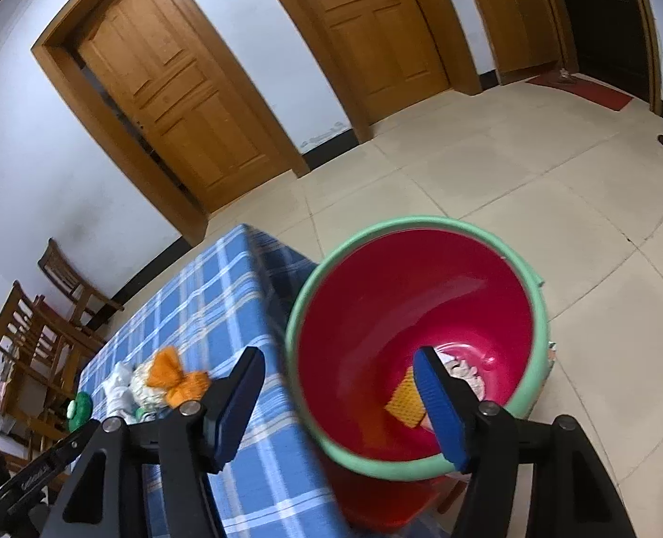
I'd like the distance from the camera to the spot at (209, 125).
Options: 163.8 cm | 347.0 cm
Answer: 163.8 cm
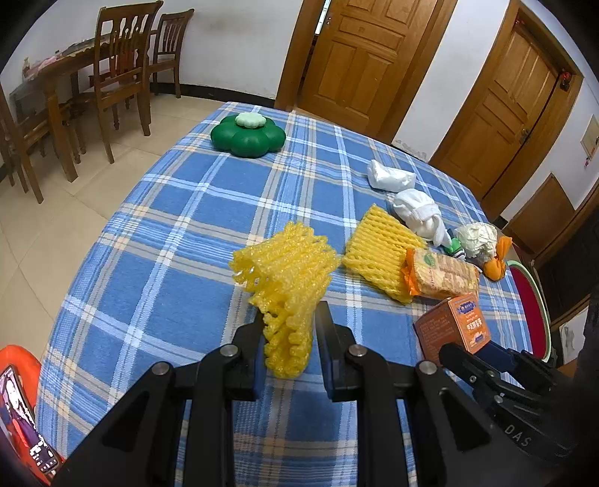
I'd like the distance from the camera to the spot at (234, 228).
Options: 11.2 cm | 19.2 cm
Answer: 19.2 cm
